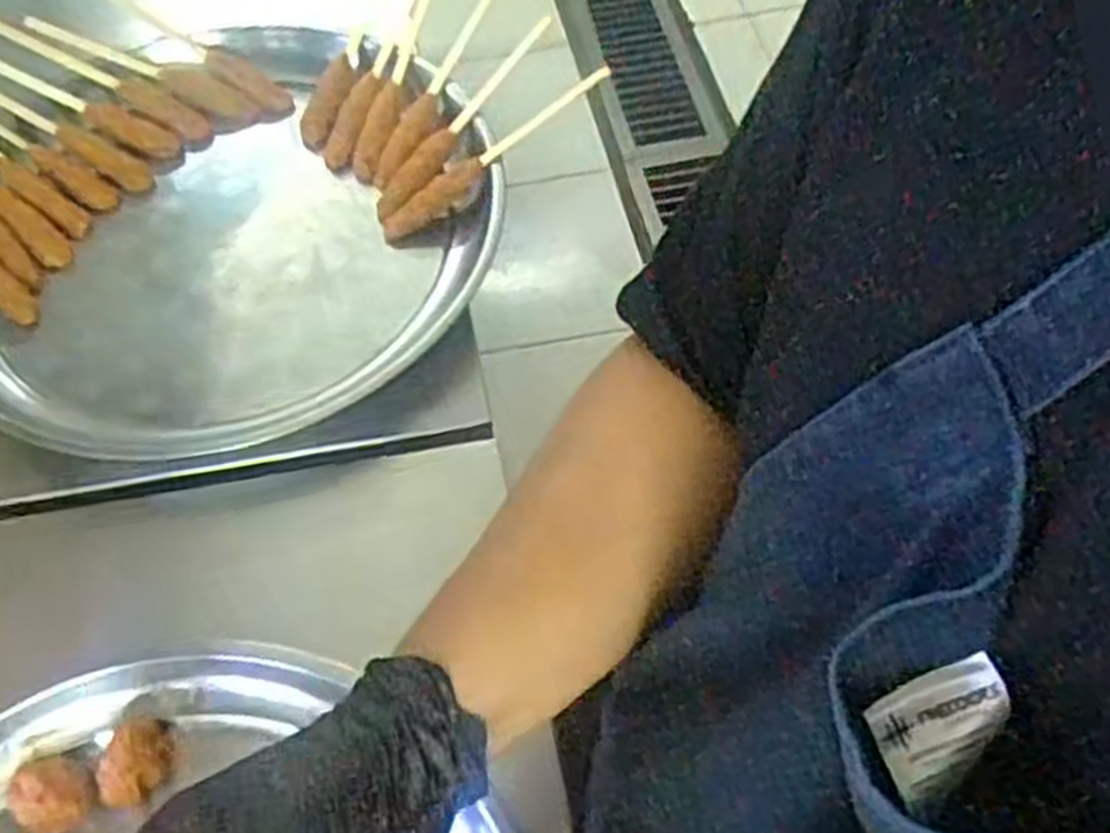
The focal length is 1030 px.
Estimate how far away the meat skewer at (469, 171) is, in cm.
79.0
